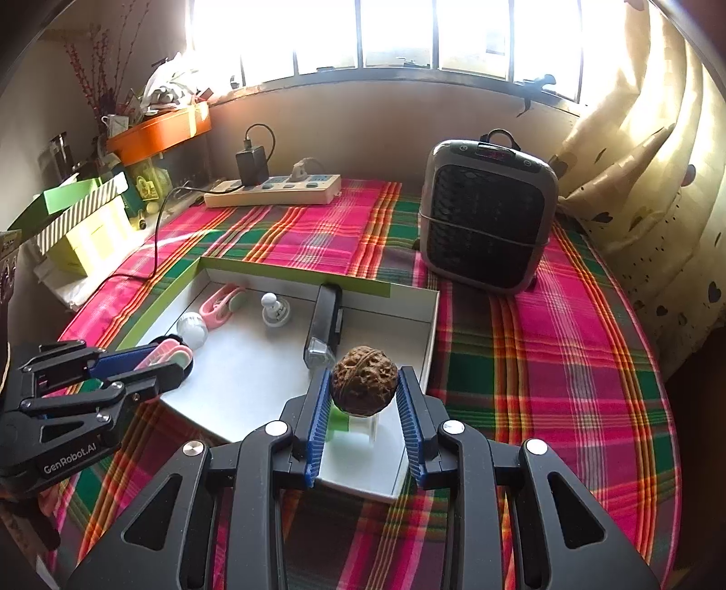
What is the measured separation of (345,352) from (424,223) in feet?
0.44

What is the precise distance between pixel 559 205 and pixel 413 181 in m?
0.27

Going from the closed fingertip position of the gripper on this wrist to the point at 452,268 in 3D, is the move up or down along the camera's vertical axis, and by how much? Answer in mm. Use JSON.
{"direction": "up", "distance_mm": 69}

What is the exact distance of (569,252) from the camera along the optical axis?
12.19 inches

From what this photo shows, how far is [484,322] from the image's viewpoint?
0.23m

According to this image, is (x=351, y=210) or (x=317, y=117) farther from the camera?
(x=317, y=117)

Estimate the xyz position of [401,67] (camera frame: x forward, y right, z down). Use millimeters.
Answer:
(359, 71, -419)

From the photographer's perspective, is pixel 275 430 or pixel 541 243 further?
pixel 541 243

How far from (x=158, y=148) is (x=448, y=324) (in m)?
0.60

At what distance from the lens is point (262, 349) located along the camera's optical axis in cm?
21.2

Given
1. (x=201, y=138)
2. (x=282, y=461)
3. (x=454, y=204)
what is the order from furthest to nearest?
1. (x=201, y=138)
2. (x=454, y=204)
3. (x=282, y=461)

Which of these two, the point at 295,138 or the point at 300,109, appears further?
the point at 295,138

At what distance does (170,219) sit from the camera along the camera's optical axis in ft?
1.45

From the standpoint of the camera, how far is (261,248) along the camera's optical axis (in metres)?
0.32

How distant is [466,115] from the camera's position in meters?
0.38

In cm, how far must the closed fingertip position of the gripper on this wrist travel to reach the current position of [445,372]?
8.9

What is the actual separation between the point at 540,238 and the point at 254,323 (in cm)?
25.2

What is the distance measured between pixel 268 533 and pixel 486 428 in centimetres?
15.8

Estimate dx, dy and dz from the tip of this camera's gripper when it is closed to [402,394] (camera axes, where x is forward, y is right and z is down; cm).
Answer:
(-2.7, 1.5, -0.2)

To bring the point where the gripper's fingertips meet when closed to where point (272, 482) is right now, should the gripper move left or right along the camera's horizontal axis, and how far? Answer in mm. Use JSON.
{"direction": "left", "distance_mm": 24}

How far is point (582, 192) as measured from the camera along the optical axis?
0.31m

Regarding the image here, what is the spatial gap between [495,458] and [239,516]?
7.0 cm

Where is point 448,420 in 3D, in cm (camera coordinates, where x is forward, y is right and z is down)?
(8.2, 2.8, 3.7)

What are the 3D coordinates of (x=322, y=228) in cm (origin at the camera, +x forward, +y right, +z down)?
(34.7, -5.0, -9.8)

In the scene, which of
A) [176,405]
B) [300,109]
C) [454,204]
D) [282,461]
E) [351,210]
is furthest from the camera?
[300,109]

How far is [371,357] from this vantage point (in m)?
0.11

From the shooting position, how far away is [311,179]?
42.4 centimetres
